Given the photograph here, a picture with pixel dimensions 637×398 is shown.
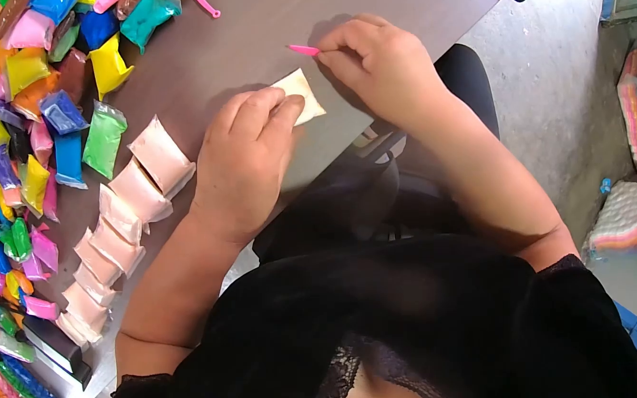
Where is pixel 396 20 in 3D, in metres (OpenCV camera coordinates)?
(0.082, -0.189, 0.262)

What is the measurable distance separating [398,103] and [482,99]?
0.998 ft

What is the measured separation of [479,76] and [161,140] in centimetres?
49.7

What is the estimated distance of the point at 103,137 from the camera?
0.250 meters

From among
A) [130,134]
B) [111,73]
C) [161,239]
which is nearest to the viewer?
[111,73]

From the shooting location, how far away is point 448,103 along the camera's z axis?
0.226m

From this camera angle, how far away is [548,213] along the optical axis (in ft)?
0.764

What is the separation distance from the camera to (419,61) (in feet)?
0.699

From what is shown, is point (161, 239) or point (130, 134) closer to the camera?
point (130, 134)

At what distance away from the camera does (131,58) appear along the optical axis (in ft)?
0.782

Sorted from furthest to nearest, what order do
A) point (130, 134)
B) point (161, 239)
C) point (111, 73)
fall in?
1. point (161, 239)
2. point (130, 134)
3. point (111, 73)

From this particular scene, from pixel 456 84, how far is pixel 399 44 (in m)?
0.297

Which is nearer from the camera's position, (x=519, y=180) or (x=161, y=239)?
(x=519, y=180)

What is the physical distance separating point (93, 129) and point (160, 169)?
100 millimetres

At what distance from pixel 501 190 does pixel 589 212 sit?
64.46 inches

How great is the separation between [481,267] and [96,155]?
0.397 metres

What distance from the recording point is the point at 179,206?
0.286 meters

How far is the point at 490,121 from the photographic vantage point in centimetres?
42.3

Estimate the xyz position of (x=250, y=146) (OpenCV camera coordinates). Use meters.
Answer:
(-0.053, -0.040, 0.224)

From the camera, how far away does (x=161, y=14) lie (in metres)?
0.221

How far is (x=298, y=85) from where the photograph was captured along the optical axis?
0.867 ft

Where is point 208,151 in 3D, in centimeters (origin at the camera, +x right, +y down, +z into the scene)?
(-9.2, -3.8, 22.8)

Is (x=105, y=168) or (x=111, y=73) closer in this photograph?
(x=111, y=73)
